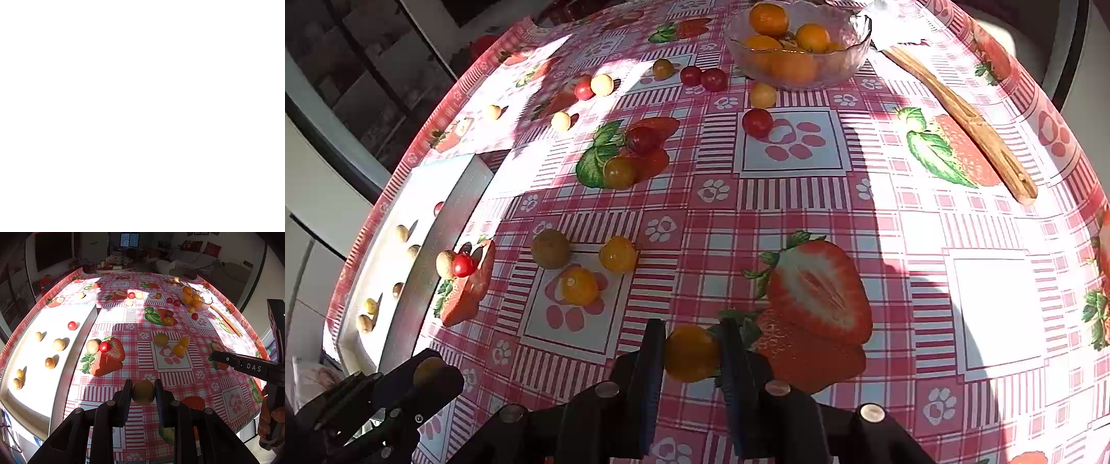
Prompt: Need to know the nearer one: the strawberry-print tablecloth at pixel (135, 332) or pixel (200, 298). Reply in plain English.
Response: For the strawberry-print tablecloth at pixel (135, 332) versus pixel (200, 298), closer to the camera is the strawberry-print tablecloth at pixel (135, 332).

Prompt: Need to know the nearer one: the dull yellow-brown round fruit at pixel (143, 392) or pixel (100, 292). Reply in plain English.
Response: For the dull yellow-brown round fruit at pixel (143, 392) versus pixel (100, 292), closer to the camera is the dull yellow-brown round fruit at pixel (143, 392).

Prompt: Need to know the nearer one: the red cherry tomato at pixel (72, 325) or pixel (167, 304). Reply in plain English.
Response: For the red cherry tomato at pixel (72, 325) versus pixel (167, 304), closer to the camera is the red cherry tomato at pixel (72, 325).

